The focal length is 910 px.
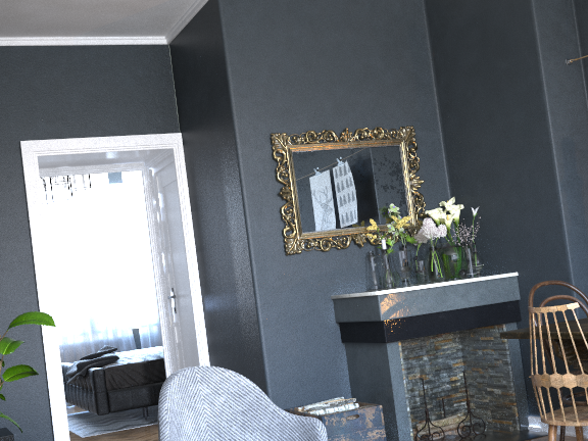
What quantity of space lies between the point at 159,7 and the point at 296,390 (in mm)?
2657

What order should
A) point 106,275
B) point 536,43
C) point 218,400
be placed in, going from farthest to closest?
point 106,275 > point 536,43 > point 218,400

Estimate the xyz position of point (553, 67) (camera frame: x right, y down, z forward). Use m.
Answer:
(1.50, -0.88, 5.25)

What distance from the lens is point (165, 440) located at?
9.96ft

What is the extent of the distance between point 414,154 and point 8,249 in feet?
9.21

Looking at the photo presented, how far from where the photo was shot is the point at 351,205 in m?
5.85

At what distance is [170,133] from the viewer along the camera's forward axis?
6.64 metres

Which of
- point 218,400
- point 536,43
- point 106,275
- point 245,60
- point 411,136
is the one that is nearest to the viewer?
point 218,400

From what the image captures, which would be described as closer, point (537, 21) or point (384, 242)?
point (537, 21)

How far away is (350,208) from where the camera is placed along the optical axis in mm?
5843

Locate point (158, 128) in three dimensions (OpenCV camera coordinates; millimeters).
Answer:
(-984, -671, 6609)

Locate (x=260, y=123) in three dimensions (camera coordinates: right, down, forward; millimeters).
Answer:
(-208, -610, 5687)

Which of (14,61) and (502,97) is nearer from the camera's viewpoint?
(502,97)

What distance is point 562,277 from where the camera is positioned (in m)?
5.19

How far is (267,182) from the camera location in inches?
223

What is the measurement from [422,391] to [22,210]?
2939 mm

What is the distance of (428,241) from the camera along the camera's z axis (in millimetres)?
6065

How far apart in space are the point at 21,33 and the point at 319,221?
2.42m

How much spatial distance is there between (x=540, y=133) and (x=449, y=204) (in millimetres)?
955

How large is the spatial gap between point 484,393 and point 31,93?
3670 millimetres

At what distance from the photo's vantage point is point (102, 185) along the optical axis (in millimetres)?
10946

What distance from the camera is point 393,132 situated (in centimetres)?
602

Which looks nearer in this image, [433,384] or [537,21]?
[537,21]
